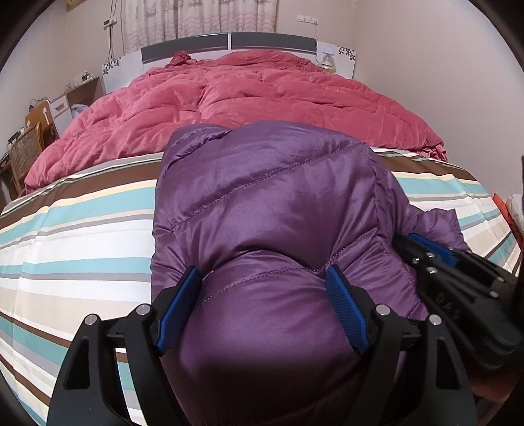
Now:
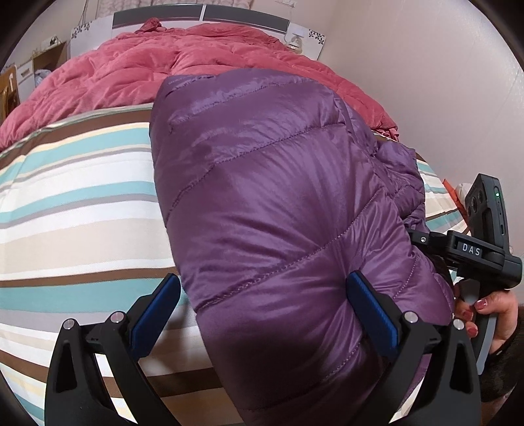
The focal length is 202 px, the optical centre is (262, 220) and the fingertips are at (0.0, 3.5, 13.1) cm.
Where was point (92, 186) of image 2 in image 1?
[101, 257]
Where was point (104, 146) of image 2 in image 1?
[116, 209]
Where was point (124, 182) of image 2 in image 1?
[129, 256]
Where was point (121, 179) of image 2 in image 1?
[126, 253]
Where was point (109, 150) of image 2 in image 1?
[119, 216]
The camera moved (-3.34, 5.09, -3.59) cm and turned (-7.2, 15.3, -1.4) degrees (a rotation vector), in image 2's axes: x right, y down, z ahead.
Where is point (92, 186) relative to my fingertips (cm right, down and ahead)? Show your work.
Match in image 1: (101, 257)
Lens distortion: too large to triangulate
Estimated depth ≈ 14.7 cm
Right of the camera ≈ -17.2 cm
Down from the camera ≈ -3.4 cm
Offset = (right, down, depth) − fingertips = (-17.2, -3.4, 14.7) − (0.0, 3.5, 13.1) = (-17.2, -6.9, 1.6) cm
Is that point where the fingertips would close? no
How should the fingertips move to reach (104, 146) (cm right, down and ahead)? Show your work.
Match in image 1: (116, 209)
Lens distortion: too large to triangulate
Estimated depth ≈ 17.7 cm
Right of the camera ≈ -19.2 cm
Down from the camera ≈ -8.9 cm
Offset = (right, down, depth) − fingertips = (-19.2, -8.9, 17.7) − (0.0, 3.5, 13.1) = (-19.2, -12.4, 4.6) cm
Is that point where the fingertips would close? no
